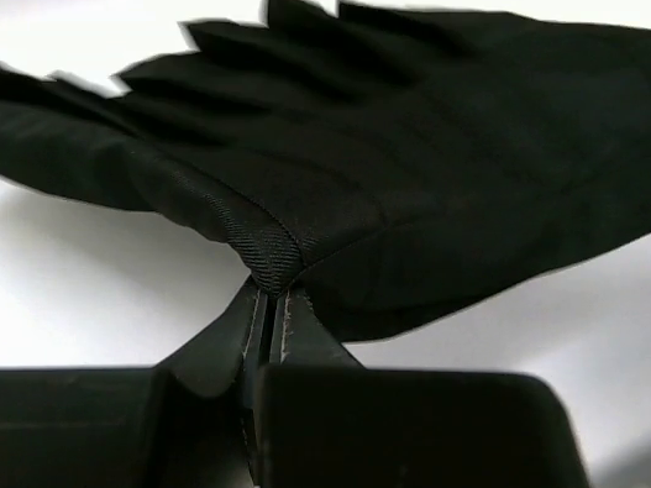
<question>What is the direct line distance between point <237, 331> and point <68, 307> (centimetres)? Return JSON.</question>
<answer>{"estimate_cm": 38.8}</answer>
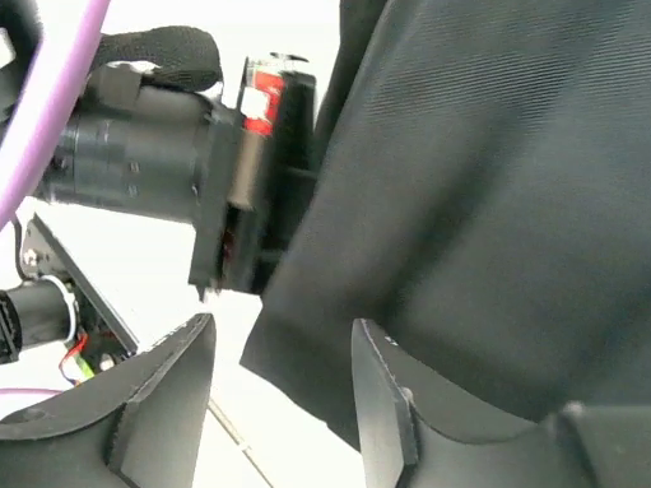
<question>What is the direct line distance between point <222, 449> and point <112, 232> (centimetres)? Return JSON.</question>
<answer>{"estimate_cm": 20.3}</answer>
